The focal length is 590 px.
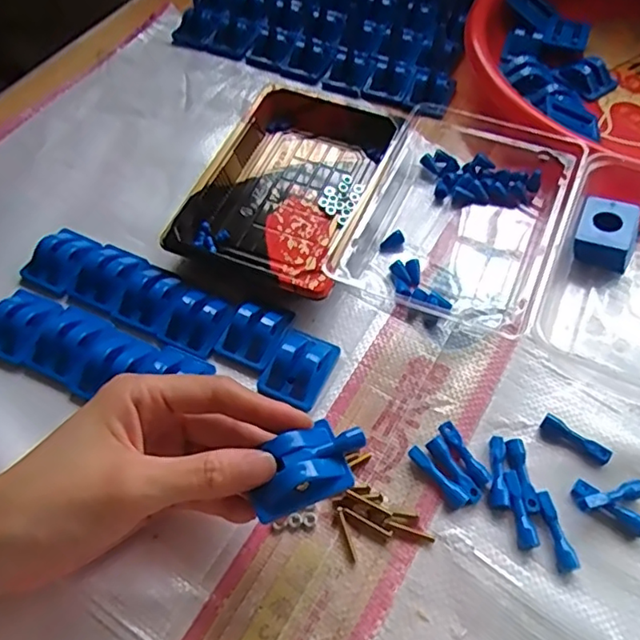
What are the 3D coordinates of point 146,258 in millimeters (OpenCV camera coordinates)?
(-113, -40, 385)

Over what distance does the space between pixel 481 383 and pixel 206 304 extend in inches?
6.55

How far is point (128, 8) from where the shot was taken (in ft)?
1.814

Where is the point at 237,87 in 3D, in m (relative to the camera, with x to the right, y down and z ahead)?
(-0.069, -0.195, 0.496)

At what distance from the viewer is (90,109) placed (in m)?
0.467

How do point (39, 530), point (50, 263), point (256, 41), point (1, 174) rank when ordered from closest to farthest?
1. point (39, 530)
2. point (50, 263)
3. point (1, 174)
4. point (256, 41)

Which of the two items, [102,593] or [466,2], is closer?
[102,593]

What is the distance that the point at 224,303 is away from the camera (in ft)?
1.170

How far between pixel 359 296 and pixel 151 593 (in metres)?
0.200

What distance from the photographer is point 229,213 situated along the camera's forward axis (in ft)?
1.325

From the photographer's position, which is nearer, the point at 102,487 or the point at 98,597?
the point at 102,487

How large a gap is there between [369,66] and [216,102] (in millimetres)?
129

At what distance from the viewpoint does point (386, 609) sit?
0.273 metres

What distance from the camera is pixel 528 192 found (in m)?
0.418

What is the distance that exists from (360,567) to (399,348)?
4.96 inches

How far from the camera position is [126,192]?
418mm

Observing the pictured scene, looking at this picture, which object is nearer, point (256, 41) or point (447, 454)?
point (447, 454)

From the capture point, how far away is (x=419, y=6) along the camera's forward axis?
0.526 meters

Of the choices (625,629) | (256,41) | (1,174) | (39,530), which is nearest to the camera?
(39,530)

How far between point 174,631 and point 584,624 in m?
0.187

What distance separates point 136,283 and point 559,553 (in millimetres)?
275

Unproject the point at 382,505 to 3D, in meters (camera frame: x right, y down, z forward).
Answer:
(0.031, 0.094, 0.299)

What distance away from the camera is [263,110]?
0.436 metres
